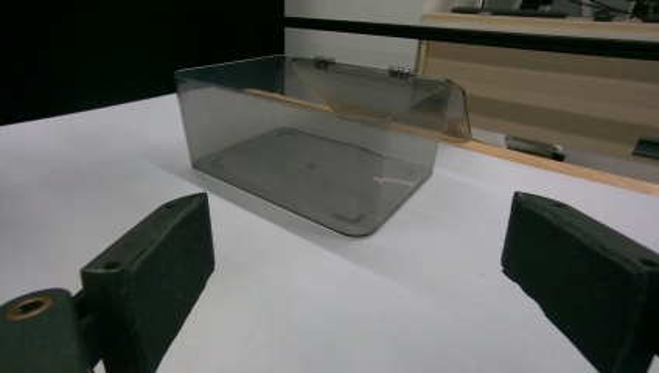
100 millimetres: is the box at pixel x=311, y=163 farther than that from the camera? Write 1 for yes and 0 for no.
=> 1
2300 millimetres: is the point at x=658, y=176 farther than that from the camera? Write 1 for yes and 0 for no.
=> 0
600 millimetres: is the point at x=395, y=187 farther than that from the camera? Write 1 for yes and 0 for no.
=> 0
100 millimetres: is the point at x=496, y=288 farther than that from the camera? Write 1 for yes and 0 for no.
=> 1
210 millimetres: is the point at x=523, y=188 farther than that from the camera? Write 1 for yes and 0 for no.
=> 1
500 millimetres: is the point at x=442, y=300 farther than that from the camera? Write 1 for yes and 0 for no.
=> 0
